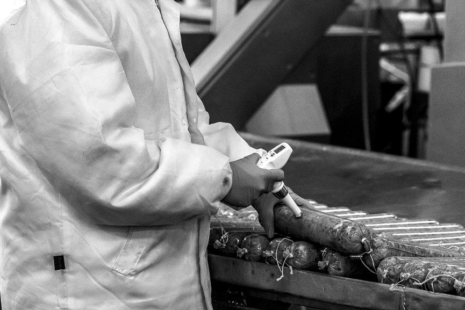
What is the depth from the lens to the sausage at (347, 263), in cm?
459.9
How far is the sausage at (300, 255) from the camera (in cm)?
462.0
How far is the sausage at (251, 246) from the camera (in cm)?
468.5
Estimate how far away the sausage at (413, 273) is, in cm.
448.6
